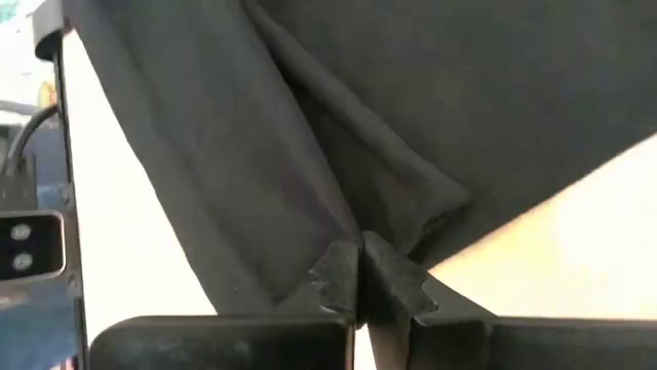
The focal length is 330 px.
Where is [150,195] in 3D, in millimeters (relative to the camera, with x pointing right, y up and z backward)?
(-96, -4, -176)

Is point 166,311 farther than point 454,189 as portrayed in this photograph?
Yes

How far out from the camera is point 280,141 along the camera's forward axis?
13.7cm

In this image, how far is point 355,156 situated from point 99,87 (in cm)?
17.3

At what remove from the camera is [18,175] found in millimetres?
218

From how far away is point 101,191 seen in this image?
0.202 m

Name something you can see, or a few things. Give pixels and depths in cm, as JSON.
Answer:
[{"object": "fabric", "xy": [316, 211], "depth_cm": 12.9}]

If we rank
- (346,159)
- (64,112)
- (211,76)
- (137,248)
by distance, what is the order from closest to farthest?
(346,159) → (211,76) → (137,248) → (64,112)

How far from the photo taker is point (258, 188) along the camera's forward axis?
0.469 ft

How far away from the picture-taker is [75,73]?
211 mm

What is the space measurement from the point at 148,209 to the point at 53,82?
137 millimetres

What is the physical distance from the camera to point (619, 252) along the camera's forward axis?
83 millimetres

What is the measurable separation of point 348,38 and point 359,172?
0.171ft

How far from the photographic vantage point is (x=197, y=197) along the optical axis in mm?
159

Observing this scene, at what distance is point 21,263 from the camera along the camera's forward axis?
0.664 feet

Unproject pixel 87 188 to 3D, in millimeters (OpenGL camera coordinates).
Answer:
(-155, -1, -210)

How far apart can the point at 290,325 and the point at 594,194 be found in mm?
90

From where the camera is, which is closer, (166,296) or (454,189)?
(454,189)
